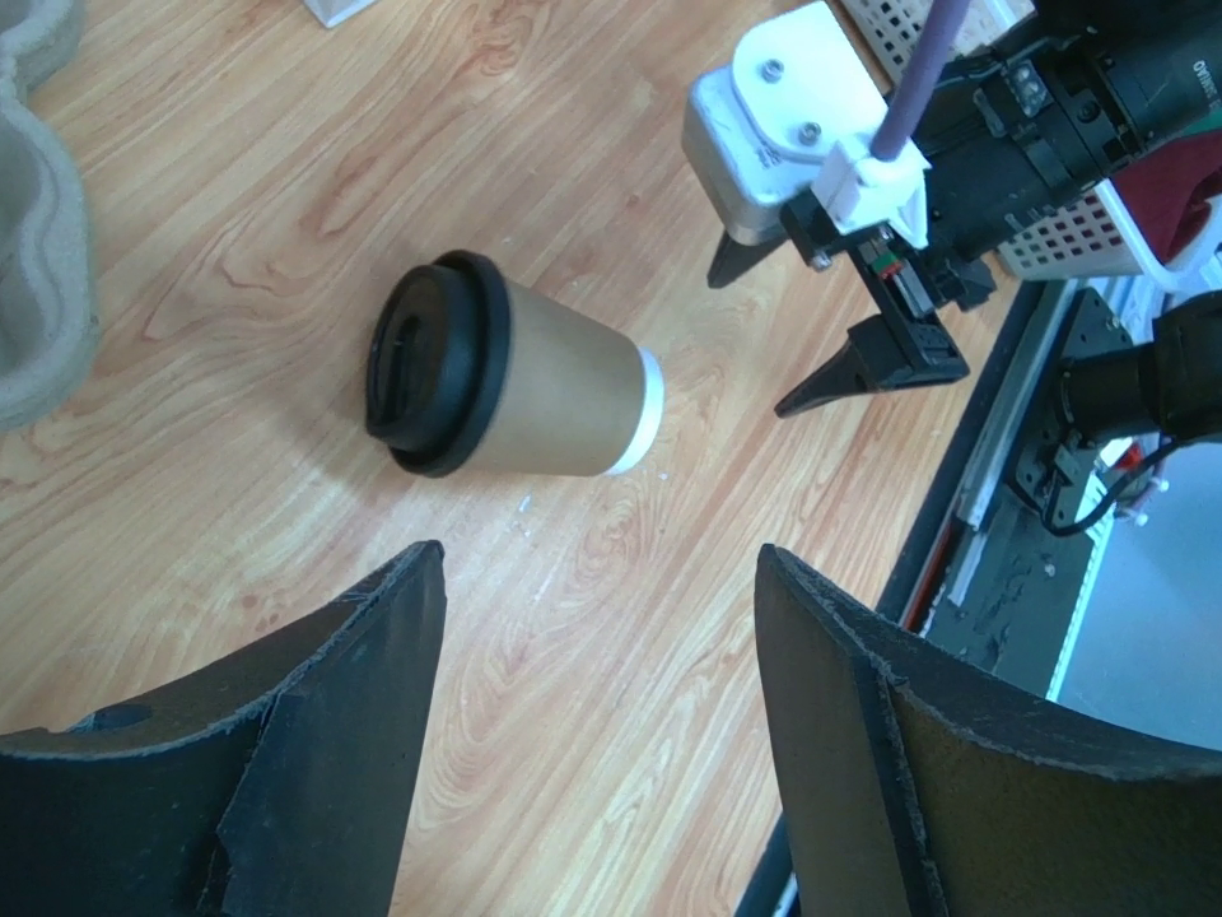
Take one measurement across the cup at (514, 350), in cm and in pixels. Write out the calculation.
True size ≈ 7.2 cm
Opposite edges: (514, 283), (514, 471)
Apparent size = 471 − 283 = 188 px
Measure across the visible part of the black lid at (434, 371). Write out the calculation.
True size ≈ 8.5 cm
Opposite edges: (412, 471), (462, 252)
Apparent size = √((462 − 412)² + (471 − 252)²) = 225 px
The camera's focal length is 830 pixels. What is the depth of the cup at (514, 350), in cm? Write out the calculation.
Distance = focal length × true size / apparent size = 830 × 7.2 / 188 = 31.8 cm
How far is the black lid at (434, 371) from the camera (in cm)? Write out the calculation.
Distance = focal length × true size / apparent size = 830 × 8.5 / 225 = 31.4 cm
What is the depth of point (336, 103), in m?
0.37
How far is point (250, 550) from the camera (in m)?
0.33
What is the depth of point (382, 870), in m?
0.11
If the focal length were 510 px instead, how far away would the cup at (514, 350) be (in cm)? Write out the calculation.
Distance = focal length × true size / apparent size = 510 × 7.2 / 188 = 19.5 cm
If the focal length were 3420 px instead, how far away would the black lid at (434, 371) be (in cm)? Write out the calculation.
Distance = focal length × true size / apparent size = 3420 × 8.5 / 225 = 129.2 cm
